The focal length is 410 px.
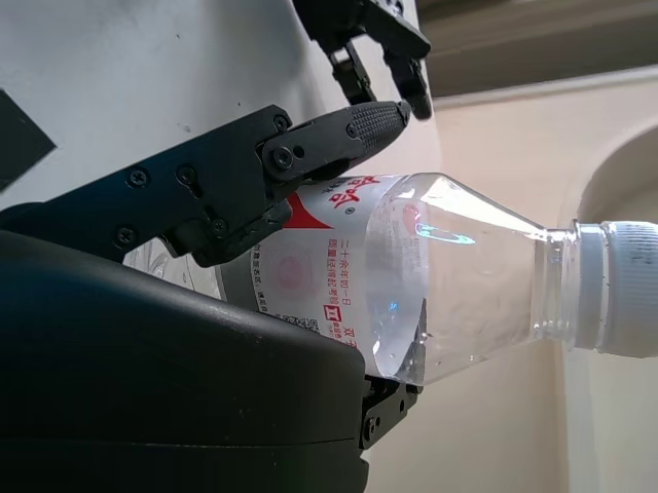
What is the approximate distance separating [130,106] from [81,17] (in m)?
0.05

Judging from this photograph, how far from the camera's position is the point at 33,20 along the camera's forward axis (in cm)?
18.7

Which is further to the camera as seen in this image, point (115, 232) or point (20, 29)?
point (20, 29)

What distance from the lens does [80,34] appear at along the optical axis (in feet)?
0.68

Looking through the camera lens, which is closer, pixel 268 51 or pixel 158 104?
pixel 158 104

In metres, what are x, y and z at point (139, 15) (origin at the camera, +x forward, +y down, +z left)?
(0.237, -0.138, 0.118)

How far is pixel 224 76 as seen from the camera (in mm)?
304

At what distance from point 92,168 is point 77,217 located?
17.3cm

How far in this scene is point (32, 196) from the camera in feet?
0.62

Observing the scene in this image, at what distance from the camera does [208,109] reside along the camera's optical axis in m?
0.29

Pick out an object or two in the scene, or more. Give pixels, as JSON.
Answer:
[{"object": "red-and-white label", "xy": [330, 257]}]

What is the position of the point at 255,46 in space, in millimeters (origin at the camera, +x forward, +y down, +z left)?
(337, -169, 69)

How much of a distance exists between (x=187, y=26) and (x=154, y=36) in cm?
3.1

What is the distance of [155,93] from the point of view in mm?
249

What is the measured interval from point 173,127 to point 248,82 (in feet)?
0.32

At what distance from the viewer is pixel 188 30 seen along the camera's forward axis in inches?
10.67

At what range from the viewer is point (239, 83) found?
31.9 centimetres

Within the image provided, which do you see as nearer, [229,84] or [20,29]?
[20,29]
